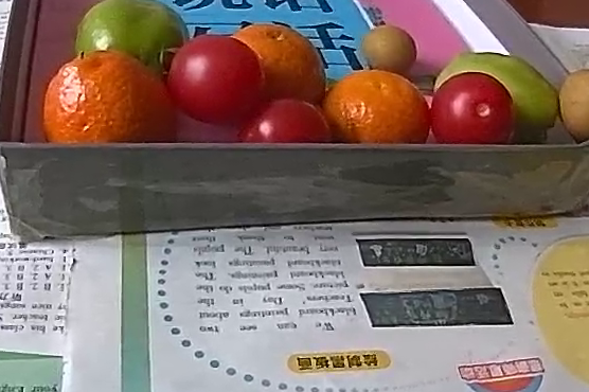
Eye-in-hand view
Query: I need the width of the red tomato at x=215, y=76. No need to be exact.
Result: 0.03 meters, roughly.
Query: If I'm looking through this camera, how far away is the shallow grey box? No need to be exact.
Result: 0.19 meters, roughly.
Query: Please determine how far apart the green fruit at x=144, y=29 and the red tomato at x=215, y=76 are. No need to be exact.
Result: They're about 0.04 meters apart.
